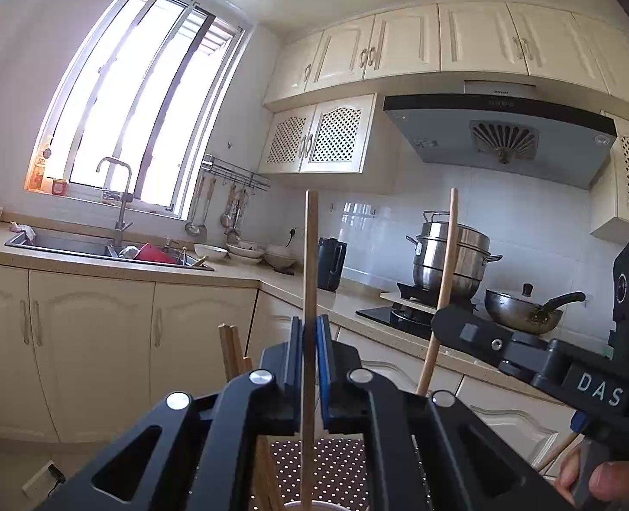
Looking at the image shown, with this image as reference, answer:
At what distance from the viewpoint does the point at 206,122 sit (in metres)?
1.312

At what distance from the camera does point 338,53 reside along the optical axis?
1.138m

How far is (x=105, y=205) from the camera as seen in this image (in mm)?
935

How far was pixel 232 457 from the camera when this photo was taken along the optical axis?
0.042 meters

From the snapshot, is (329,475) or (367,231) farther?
(367,231)

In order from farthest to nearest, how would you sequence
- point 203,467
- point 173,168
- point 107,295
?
1. point 173,168
2. point 107,295
3. point 203,467

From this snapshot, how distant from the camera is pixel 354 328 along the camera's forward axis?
769 mm

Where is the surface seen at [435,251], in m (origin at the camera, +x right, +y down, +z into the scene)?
(0.416, -0.014, 0.849)

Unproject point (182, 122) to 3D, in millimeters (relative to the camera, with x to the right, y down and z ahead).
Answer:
(-749, -764, 1248)

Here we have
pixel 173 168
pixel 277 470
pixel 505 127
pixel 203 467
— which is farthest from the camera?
pixel 173 168

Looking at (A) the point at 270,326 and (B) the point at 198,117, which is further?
(B) the point at 198,117

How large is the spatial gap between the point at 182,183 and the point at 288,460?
56.60 inches

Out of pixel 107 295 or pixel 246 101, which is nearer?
pixel 107 295

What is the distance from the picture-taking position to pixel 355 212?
1.511 metres

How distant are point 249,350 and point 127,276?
60.7 centimetres

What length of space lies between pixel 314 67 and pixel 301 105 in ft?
0.854

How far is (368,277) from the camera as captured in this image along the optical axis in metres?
1.409

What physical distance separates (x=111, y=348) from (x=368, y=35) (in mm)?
1769

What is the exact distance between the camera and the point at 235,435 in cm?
4.9

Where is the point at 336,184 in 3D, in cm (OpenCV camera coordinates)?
(12.5, -39.4, 143.1)

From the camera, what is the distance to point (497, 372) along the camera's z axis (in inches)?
19.54

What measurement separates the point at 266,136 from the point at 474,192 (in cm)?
127.6

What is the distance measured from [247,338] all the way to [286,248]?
766 mm
